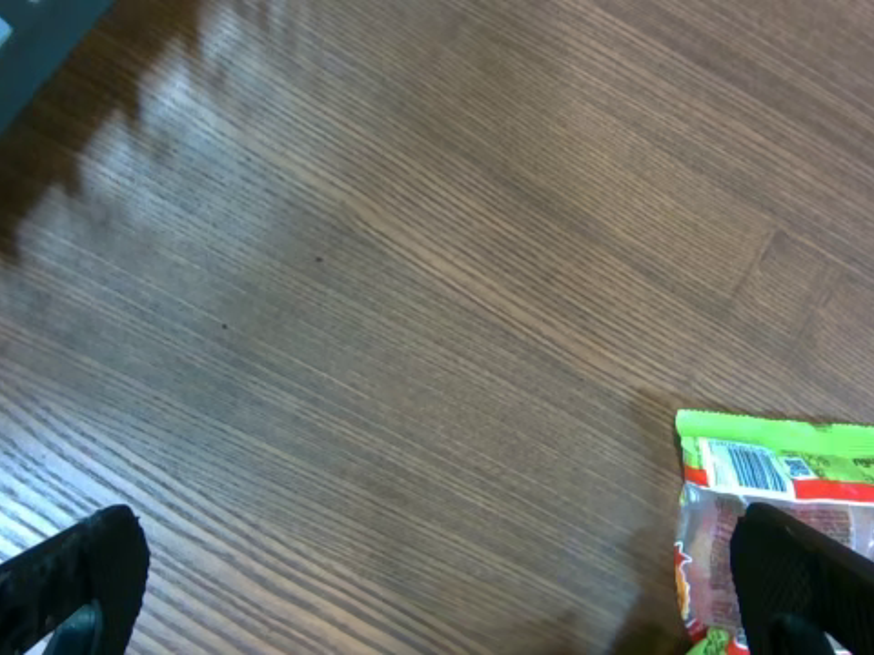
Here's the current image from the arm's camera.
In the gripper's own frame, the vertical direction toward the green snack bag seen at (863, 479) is down.
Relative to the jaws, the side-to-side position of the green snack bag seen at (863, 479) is 190 mm to the right.
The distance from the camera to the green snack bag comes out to 264 mm.
